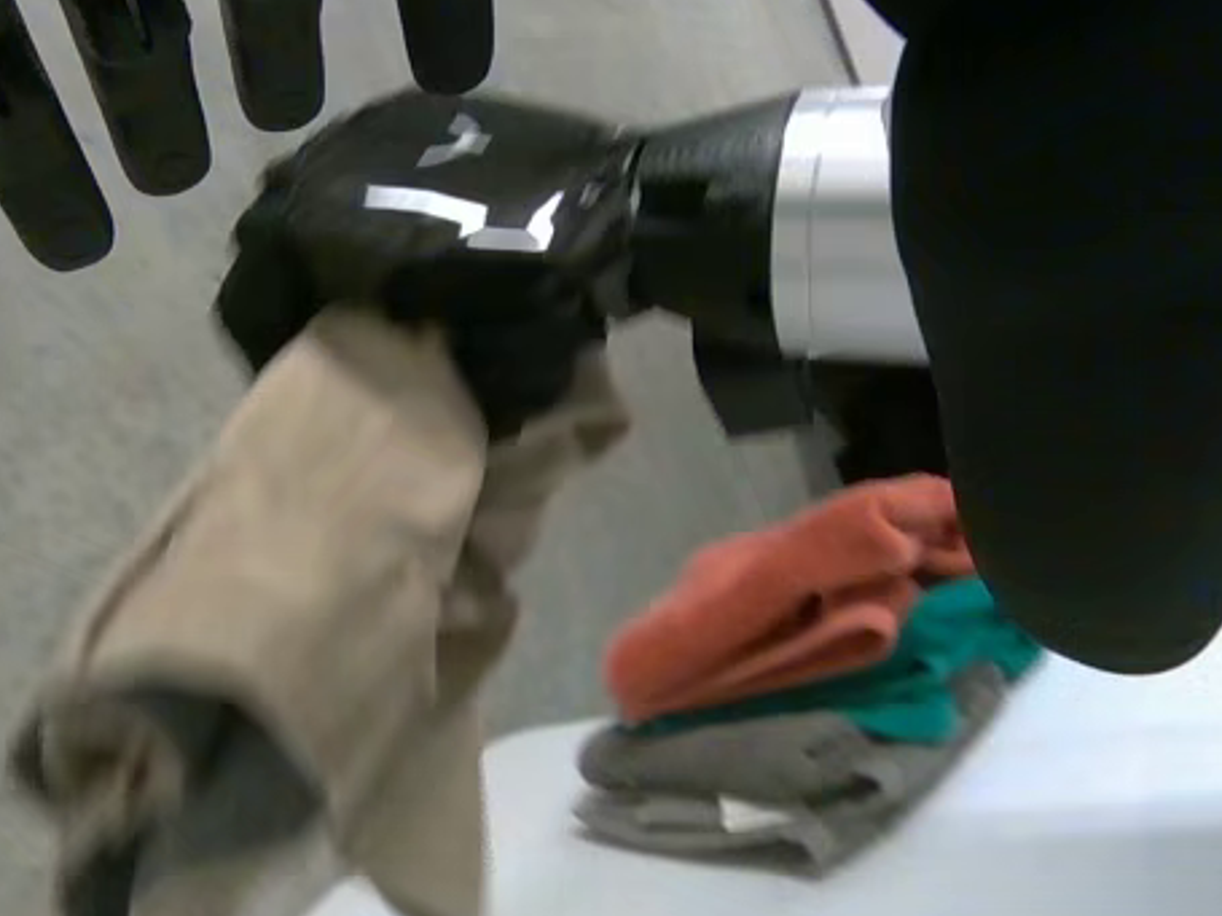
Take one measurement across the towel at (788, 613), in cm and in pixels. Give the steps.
Physical span ≈ 8.6 cm
Endpoints: (761, 532), (810, 679)
Apparent span = sqrt((810 - 761)^2 + (679 - 532)^2) = 155 px
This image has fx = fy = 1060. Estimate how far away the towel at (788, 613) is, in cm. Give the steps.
Distance = focal length * physical span / apparent span = 1060 * 8.6 / 155 = 58.8 cm
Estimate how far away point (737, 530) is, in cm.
145.5
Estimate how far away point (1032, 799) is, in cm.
52.3
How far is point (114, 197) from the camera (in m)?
0.806
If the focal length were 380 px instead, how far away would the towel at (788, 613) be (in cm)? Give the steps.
Distance = focal length * physical span / apparent span = 380 * 8.6 / 155 = 21.1 cm
